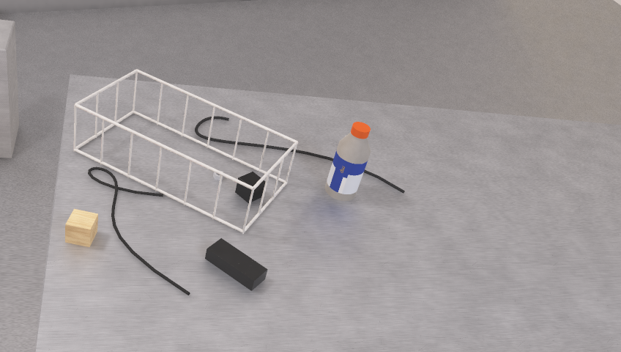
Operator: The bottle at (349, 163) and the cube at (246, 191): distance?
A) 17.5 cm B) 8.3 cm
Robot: A)
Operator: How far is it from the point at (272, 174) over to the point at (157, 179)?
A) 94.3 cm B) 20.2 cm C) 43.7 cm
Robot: B)
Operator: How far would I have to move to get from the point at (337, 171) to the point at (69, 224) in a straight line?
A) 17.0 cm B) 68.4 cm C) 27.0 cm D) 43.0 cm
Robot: D)
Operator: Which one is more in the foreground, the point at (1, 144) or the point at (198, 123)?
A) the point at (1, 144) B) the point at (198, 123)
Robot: B)
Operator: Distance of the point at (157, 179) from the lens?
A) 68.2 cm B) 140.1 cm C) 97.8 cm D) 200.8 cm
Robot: C)
